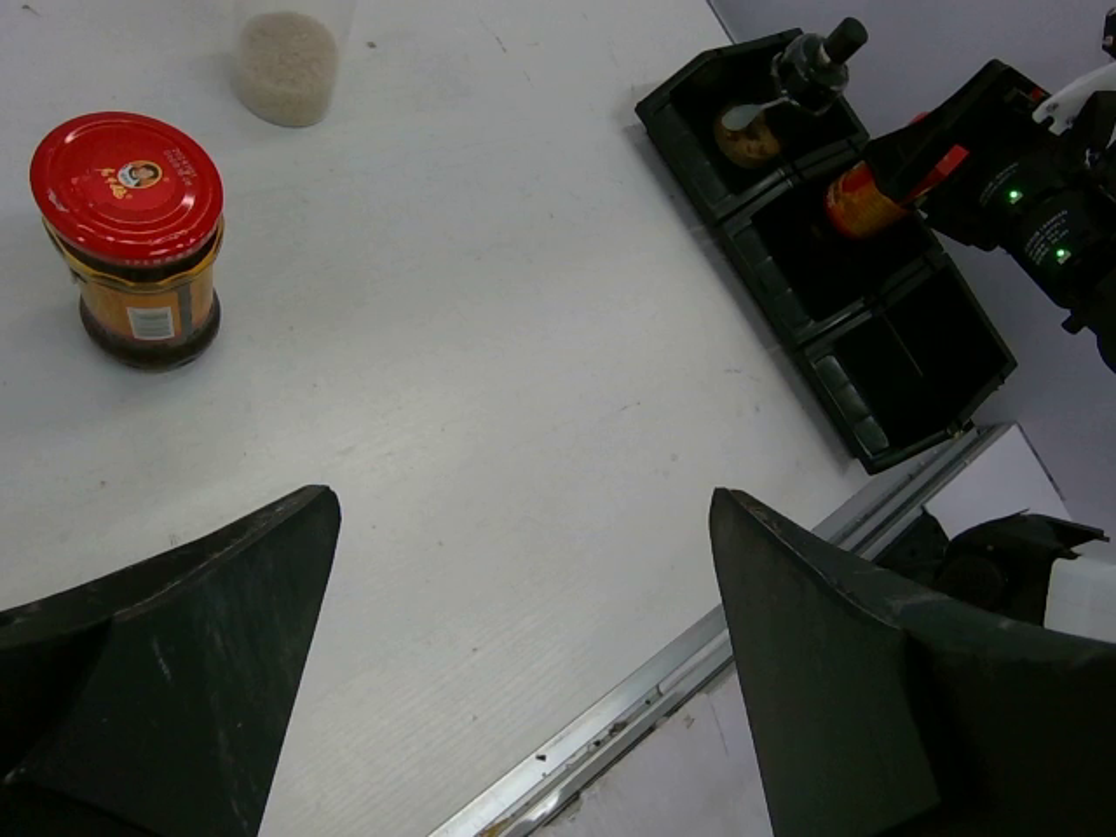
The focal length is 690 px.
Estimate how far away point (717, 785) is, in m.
0.441
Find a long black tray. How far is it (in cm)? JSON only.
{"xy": [907, 375], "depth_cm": 64.4}
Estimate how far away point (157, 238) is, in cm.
26.5
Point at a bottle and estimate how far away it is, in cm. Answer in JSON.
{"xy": [128, 236], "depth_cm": 26.0}
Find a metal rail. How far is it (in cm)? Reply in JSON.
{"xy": [698, 654], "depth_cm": 46.7}
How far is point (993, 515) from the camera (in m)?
0.643
